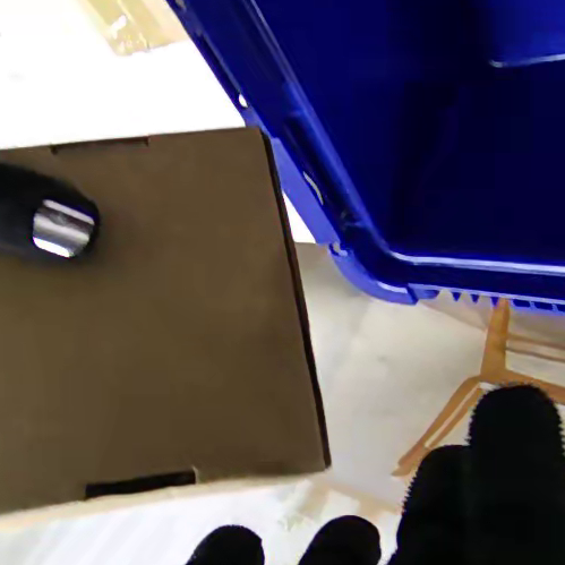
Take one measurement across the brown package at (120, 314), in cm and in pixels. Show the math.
True span ≈ 10.1 cm
Opposite edges: (103, 142), (140, 499)
Span in the image = √((140 - 103)² + (499 - 142)²) = 359 px
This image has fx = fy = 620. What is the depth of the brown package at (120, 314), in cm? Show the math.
Distance = focal length × true span / span in the image = 620 × 10.1 / 359 = 17.4 cm
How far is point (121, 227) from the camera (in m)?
0.175
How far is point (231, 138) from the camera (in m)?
0.183
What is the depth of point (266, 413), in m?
0.166
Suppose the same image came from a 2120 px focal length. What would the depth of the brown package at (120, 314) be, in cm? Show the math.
Distance = focal length × true span / span in the image = 2120 × 10.1 / 359 = 59.6 cm
